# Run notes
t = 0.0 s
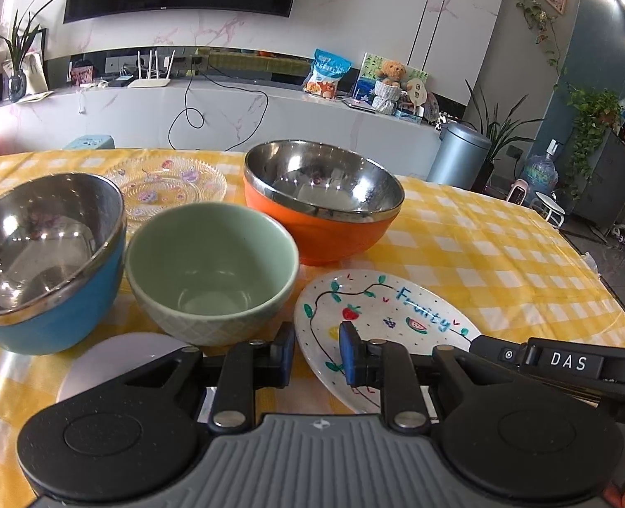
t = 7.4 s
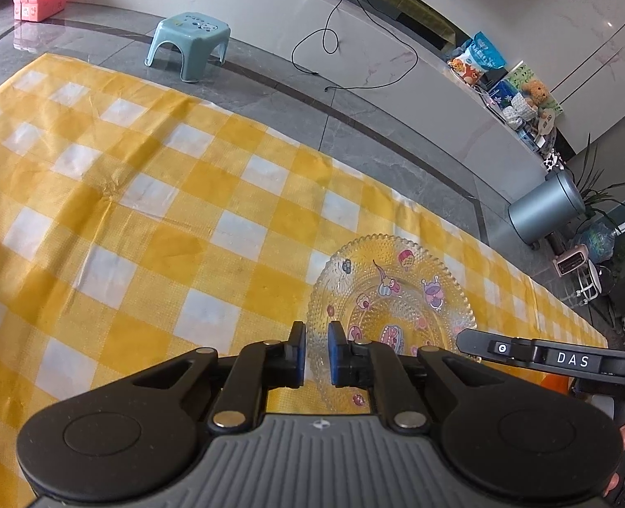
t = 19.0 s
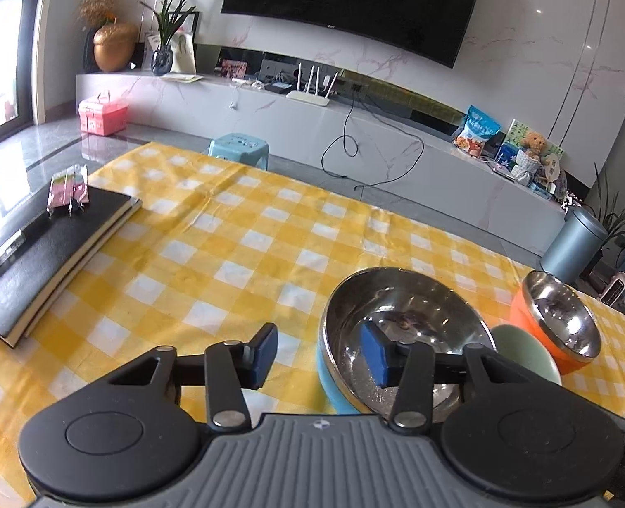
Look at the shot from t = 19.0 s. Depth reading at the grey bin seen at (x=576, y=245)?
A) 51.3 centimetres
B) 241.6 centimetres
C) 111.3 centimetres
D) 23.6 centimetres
C
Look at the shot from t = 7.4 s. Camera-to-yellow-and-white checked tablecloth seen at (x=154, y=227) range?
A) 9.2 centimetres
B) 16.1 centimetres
B
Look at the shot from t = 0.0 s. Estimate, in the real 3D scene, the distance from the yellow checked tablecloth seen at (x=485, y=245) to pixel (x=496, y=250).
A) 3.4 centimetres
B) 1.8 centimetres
B
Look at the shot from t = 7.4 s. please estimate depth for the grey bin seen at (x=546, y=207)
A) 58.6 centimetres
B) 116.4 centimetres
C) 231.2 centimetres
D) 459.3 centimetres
B
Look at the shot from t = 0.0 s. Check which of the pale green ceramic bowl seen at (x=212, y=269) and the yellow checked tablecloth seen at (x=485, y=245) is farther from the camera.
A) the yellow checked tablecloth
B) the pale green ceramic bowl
A
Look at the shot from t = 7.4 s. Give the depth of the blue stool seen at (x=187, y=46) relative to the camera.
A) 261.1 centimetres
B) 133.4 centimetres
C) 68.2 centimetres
C
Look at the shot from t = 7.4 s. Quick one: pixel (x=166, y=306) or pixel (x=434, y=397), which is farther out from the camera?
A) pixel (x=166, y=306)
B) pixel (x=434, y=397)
A
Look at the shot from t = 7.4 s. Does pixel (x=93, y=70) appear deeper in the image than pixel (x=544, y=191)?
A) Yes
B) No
B
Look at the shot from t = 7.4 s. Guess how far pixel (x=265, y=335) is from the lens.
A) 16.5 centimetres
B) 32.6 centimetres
A
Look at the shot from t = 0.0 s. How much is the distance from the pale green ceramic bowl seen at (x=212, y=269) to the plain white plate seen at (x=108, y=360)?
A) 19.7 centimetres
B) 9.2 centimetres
B
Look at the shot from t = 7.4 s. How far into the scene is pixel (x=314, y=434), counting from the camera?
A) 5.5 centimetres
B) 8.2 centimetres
A
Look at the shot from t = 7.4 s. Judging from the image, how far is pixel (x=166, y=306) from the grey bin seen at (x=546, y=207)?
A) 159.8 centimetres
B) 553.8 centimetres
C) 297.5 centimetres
A
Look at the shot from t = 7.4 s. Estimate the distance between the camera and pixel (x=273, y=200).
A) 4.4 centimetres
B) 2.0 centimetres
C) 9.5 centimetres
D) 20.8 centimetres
D
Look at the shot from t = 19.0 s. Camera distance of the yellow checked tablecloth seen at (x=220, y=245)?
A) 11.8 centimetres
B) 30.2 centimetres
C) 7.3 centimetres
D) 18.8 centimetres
B
